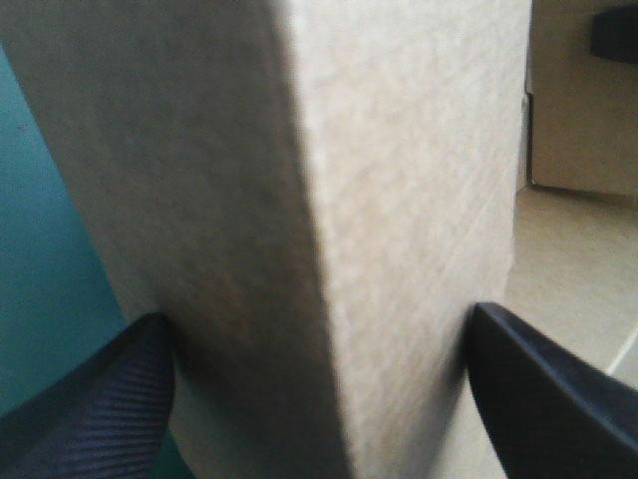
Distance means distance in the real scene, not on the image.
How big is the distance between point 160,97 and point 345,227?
0.033 m

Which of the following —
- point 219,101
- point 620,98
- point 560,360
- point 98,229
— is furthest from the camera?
point 620,98

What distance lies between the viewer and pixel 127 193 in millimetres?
99

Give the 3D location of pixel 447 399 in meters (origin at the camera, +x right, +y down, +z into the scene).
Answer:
(0.031, 0.043, 0.115)

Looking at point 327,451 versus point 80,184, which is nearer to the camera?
point 327,451

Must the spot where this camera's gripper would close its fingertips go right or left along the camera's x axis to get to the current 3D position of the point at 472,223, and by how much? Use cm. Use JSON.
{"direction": "right", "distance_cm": 3.3}

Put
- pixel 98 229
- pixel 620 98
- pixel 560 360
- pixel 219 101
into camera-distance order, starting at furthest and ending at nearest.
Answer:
pixel 620 98 → pixel 98 229 → pixel 560 360 → pixel 219 101

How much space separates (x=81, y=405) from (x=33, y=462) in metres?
0.015

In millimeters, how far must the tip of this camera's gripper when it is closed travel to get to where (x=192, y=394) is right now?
38

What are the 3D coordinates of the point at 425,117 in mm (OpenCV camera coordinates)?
(18, -16, 79)

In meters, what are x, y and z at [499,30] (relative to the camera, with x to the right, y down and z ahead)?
(0.038, -0.038, 0.103)

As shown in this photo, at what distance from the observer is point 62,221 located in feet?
0.914

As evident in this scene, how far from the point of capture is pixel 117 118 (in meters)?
0.086

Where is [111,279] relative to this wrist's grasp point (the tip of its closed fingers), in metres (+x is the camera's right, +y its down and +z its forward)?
(-0.058, -0.013, 0.018)

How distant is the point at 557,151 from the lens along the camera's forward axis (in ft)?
1.090

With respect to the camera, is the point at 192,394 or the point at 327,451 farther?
the point at 192,394

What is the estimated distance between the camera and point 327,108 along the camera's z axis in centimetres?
5.7

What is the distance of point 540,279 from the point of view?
0.834 ft

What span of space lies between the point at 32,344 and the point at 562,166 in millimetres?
342

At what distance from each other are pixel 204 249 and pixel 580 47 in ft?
0.962

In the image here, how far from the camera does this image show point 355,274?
0.068 meters

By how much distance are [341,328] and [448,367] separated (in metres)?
0.053

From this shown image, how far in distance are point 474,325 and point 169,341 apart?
72mm

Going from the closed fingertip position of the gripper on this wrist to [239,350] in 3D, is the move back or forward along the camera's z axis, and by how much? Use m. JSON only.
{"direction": "back", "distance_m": 0.027}

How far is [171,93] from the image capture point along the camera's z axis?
0.069 meters

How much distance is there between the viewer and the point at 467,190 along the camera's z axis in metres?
0.101

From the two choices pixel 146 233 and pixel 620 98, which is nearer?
pixel 146 233
